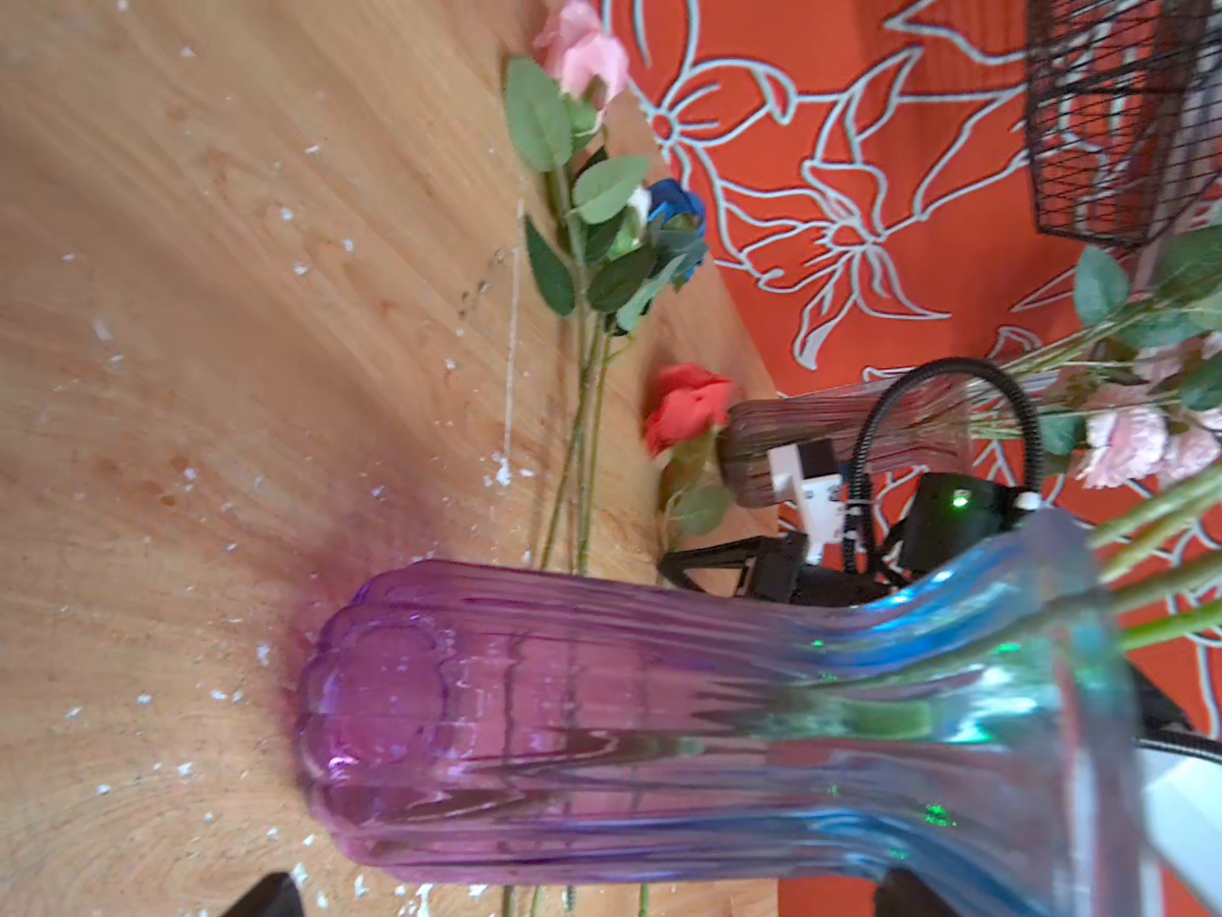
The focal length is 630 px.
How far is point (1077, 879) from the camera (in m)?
0.105
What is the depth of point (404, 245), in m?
0.280
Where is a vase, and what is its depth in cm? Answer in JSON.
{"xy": [547, 729], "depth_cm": 17.4}
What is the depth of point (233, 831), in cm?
19.6
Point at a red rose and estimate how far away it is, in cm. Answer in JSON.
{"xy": [692, 394], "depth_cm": 48.9}
